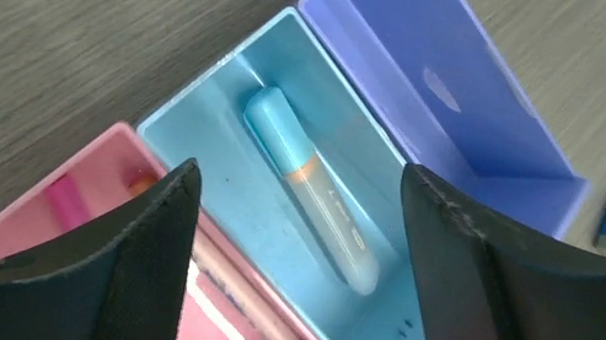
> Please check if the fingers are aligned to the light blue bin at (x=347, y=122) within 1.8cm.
no
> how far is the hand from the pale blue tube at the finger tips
9.1cm, roughly.
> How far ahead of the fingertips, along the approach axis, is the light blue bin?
Estimated 4.8cm.
